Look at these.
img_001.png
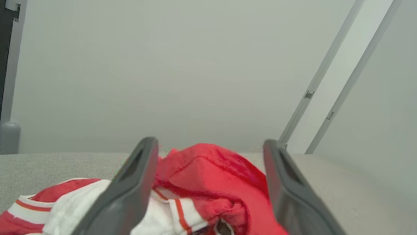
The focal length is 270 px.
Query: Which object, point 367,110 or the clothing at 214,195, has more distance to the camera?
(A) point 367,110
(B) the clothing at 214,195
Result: A
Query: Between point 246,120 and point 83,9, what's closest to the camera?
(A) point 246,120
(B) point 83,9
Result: B
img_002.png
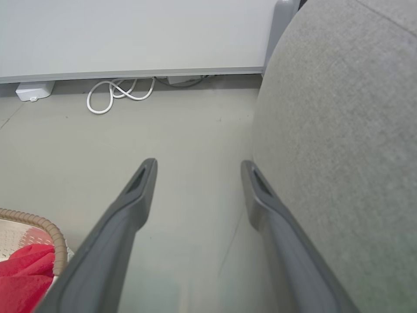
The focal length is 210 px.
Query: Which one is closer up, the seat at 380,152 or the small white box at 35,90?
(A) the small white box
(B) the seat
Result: B
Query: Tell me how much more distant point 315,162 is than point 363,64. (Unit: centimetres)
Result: 2.3 centimeters
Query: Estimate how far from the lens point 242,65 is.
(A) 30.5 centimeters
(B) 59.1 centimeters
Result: B
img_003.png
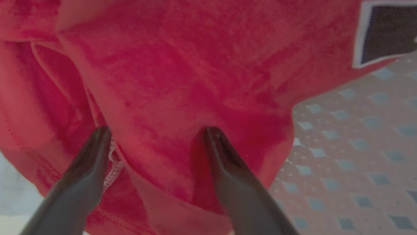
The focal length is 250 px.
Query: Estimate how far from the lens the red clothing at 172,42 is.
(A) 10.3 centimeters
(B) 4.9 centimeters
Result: A
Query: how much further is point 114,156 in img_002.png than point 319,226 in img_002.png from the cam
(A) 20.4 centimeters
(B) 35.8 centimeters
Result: B
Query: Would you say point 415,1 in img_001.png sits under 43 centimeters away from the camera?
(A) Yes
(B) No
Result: B
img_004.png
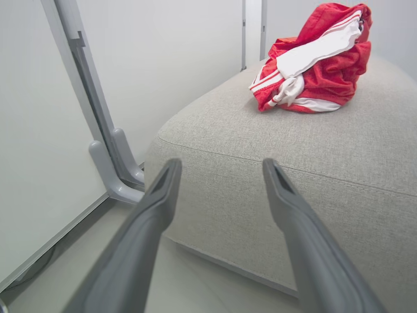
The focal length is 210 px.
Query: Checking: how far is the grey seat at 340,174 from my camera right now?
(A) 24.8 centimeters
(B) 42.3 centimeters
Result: A
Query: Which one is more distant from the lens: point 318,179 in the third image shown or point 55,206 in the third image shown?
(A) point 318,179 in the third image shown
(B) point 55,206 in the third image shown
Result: A
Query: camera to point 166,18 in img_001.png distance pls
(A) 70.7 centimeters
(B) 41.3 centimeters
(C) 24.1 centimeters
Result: A
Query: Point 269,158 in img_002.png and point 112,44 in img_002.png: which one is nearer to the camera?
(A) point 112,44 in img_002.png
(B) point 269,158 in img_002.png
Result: B
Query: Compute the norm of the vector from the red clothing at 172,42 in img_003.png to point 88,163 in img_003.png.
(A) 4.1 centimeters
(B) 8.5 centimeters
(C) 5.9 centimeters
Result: C
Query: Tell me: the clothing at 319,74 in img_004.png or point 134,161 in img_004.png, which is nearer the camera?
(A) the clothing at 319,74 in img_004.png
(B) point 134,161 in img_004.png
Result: A
